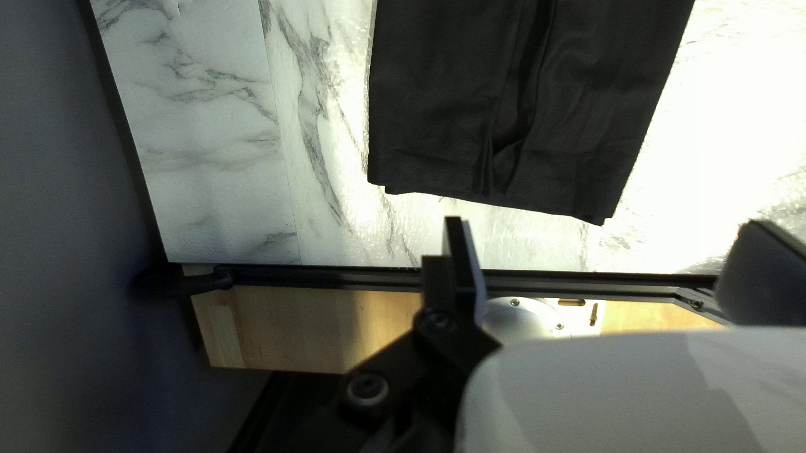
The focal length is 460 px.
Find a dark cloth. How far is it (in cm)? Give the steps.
Location: (516, 82)
Edge pixels: (369, 109), (652, 112)
Size in pixels = sqrt((652 - 369)^2 + (112 - 109)^2) = 283 px
True size ≈ 23.7 cm
Distance = focal length * true size / size in pixels = 460 * 23.7 / 283 = 38.5 cm
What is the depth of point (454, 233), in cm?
13.3
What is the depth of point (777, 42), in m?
0.357
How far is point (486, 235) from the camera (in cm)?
46.1
